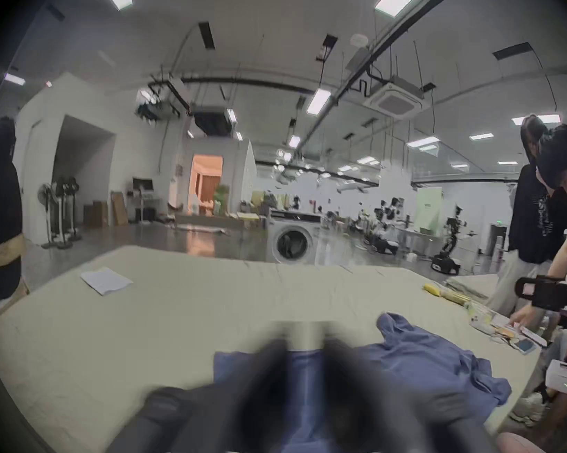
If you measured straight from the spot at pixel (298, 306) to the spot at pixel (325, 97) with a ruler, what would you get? Roughly 444 cm in a straight line.
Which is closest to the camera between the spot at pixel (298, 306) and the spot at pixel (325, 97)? It's the spot at pixel (298, 306).
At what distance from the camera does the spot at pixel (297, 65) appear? I'd say 471 cm.
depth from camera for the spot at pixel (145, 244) Depth: 300 cm.
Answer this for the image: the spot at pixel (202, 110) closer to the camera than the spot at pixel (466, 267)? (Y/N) N.
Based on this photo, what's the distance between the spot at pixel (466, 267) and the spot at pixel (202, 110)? About 819 cm, straight-line.
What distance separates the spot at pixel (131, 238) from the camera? Depth: 324 cm.
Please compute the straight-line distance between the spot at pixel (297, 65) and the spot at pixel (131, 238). Close to 631 cm.
